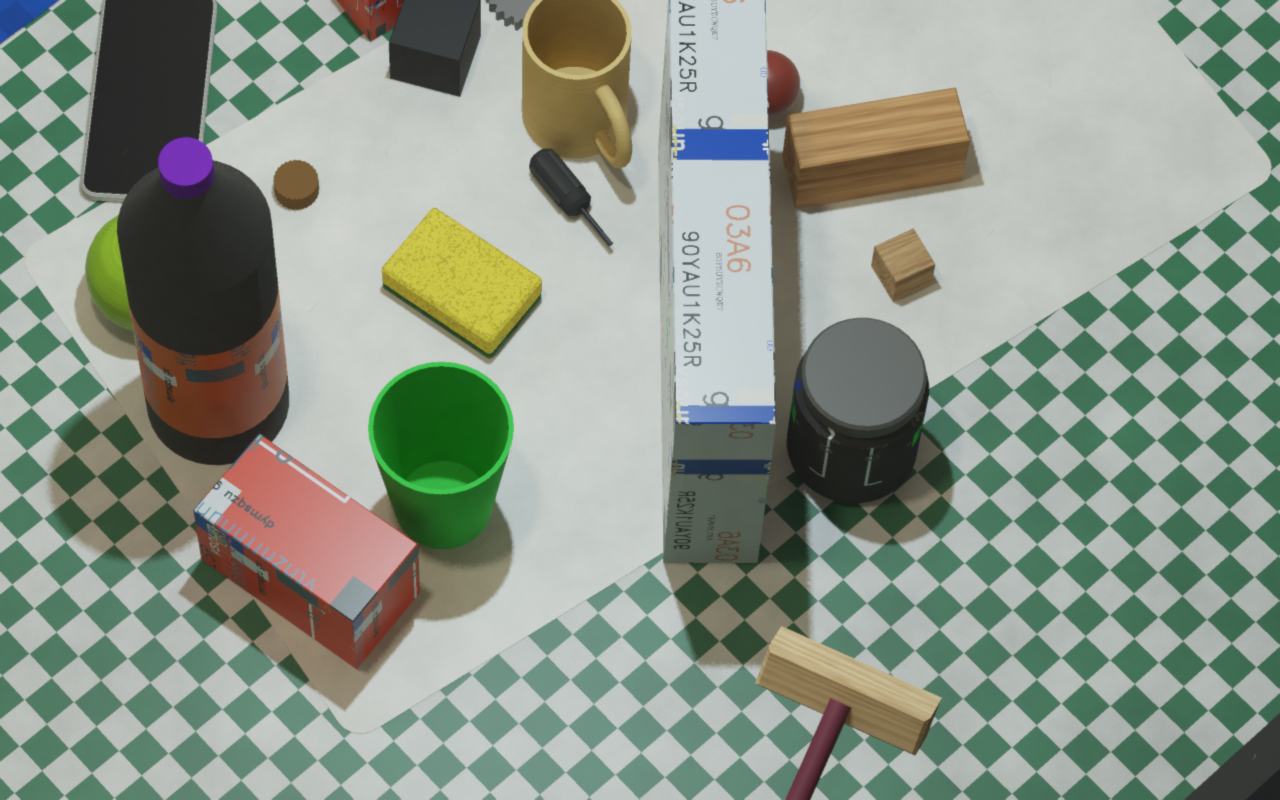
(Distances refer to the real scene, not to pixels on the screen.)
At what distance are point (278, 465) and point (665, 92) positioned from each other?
1.068ft

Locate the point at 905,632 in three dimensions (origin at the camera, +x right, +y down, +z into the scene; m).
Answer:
(0.160, 0.140, 2.671)

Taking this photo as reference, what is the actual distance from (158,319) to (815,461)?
1.350 feet

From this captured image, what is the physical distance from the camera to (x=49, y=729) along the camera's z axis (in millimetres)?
2629

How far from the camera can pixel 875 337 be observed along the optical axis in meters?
2.633

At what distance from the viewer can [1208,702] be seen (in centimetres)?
265.7

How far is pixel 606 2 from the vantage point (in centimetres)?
273.9

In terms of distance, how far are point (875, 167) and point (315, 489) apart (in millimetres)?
417

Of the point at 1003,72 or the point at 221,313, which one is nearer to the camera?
the point at 221,313

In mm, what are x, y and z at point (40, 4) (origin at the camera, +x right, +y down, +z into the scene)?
(-486, -320, 3587)

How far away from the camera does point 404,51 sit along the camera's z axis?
2.783 meters

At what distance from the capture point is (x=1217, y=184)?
2806mm

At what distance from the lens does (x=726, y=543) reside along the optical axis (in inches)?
104.65

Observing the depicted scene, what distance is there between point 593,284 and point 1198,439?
387 mm

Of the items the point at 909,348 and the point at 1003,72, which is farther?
the point at 1003,72

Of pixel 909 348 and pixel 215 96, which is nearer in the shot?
pixel 909 348

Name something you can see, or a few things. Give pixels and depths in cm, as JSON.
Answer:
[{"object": "sponge", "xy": [461, 282], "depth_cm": 273.2}, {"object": "bottle", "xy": [204, 304], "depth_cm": 250.4}]

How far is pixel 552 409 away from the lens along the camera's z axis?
2.726 meters
